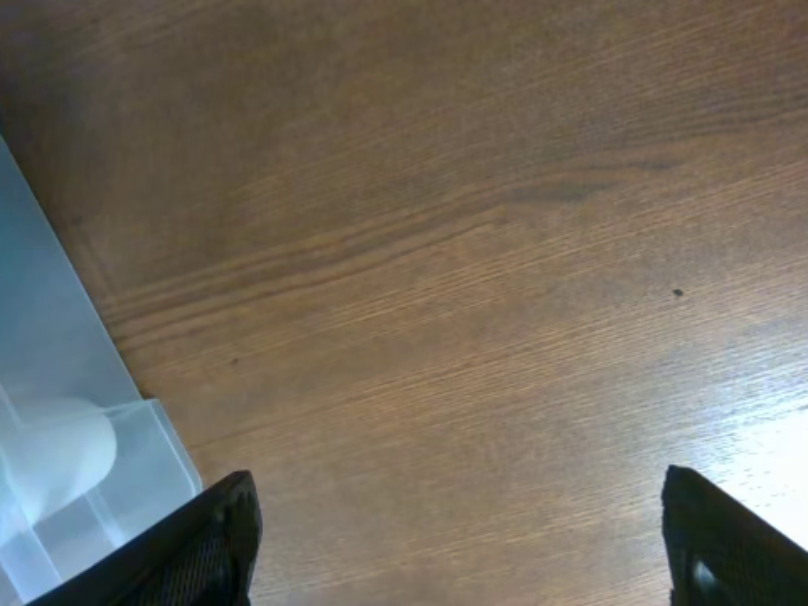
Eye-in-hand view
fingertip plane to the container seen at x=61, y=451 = 0.164 m
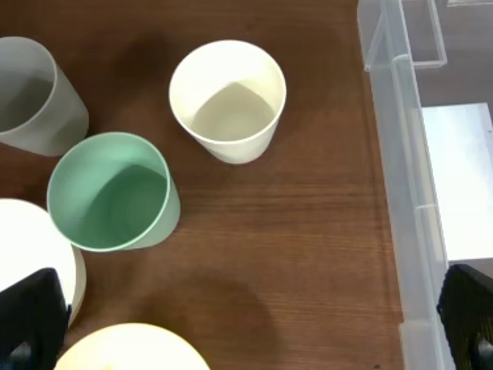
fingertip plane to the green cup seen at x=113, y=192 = 0.212 m
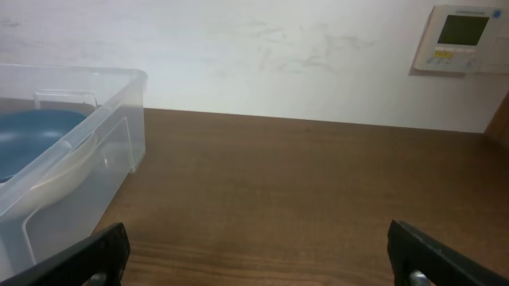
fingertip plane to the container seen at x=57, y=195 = 0.109 m
